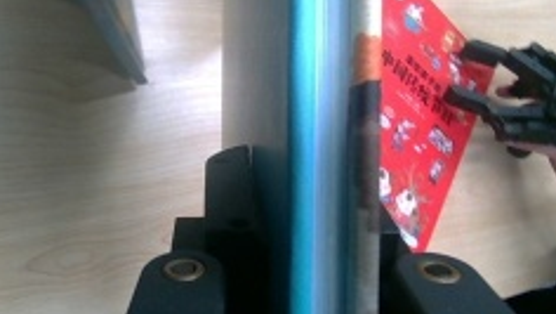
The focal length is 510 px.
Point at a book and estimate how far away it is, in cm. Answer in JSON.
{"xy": [425, 131], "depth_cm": 50.8}
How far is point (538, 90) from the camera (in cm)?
50.7
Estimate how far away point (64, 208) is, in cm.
35.5
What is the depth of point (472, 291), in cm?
7.0
